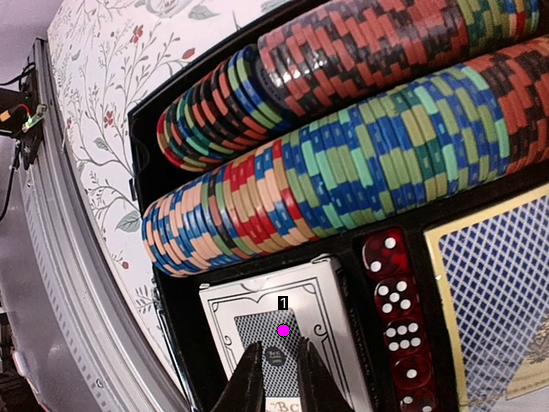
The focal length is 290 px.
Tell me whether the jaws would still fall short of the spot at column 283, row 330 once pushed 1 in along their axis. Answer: No
